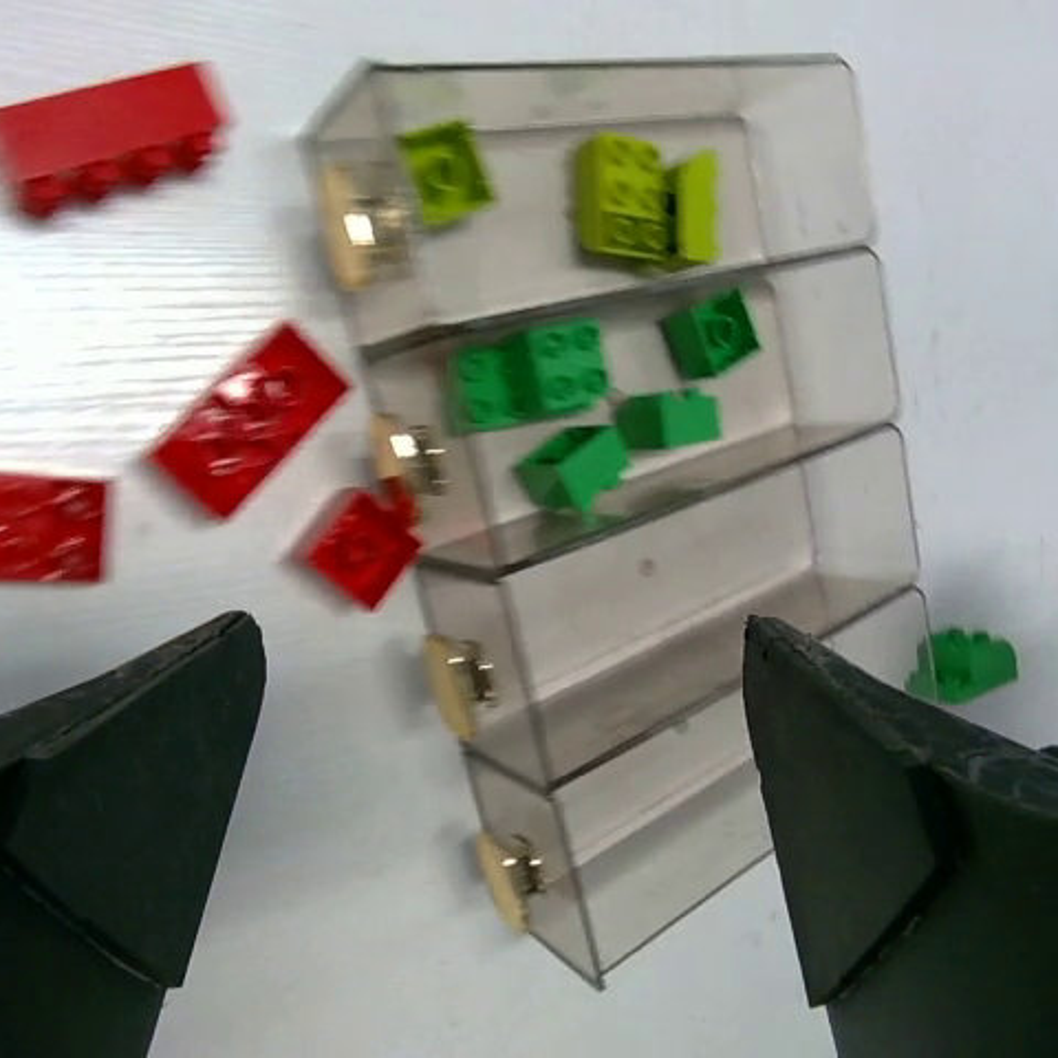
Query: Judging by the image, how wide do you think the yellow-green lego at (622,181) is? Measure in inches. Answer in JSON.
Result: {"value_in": 1.5}
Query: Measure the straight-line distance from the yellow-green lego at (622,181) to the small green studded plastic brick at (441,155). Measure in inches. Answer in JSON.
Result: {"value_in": 3.2}
